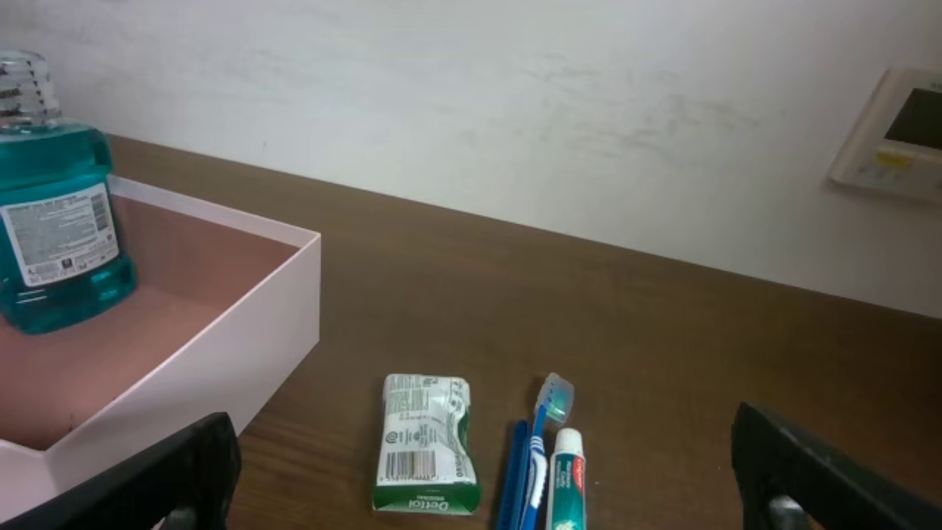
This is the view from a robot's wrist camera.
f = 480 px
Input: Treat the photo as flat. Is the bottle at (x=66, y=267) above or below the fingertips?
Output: Above.
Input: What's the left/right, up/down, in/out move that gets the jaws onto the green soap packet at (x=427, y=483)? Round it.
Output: Left: 2 centimeters; down: 13 centimeters; forward: 10 centimeters.
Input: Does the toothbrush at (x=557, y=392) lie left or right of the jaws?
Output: Right.
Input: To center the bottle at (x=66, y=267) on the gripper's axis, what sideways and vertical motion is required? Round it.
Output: Left: 27 centimeters; down: 6 centimeters.
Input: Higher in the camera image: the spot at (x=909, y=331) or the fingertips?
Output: The spot at (x=909, y=331).
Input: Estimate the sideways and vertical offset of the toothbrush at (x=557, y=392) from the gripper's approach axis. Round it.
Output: Right: 6 centimeters; down: 16 centimeters.
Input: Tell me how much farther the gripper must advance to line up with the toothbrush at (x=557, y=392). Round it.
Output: 20 centimeters.
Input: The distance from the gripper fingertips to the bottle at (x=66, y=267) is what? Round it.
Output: 34 centimeters.
